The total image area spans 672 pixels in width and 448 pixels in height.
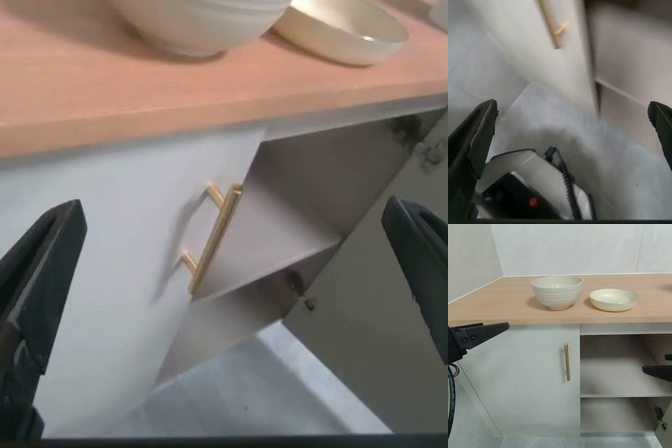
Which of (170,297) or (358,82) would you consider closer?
(358,82)

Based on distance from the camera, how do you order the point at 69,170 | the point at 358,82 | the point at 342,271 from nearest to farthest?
1. the point at 69,170
2. the point at 358,82
3. the point at 342,271

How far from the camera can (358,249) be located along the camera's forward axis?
28.78 inches

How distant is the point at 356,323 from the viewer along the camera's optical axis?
788 millimetres

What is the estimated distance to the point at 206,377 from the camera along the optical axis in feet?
2.957

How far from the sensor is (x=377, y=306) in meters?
0.742

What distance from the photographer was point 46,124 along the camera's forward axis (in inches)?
6.23

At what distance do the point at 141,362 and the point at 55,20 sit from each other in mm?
445

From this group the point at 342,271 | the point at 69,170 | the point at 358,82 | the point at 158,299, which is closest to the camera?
the point at 69,170

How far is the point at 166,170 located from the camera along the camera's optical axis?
26.5 cm

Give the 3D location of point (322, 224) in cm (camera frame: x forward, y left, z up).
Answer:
(76.7, -18.4, -0.2)

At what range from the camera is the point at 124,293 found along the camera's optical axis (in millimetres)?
358

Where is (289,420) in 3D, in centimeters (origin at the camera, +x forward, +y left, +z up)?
(90.4, -14.5, -44.1)

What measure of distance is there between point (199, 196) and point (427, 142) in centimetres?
42.2

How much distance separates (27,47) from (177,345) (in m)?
0.676

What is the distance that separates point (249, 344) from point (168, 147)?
82.6cm

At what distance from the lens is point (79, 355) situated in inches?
16.03

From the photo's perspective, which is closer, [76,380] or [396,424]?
[76,380]

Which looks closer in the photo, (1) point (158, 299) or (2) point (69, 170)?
(2) point (69, 170)

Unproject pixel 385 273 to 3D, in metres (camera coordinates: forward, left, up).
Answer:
(0.709, -0.277, -0.085)

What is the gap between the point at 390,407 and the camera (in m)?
0.810

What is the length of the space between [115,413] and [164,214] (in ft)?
1.736

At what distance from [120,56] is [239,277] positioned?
45.1 cm
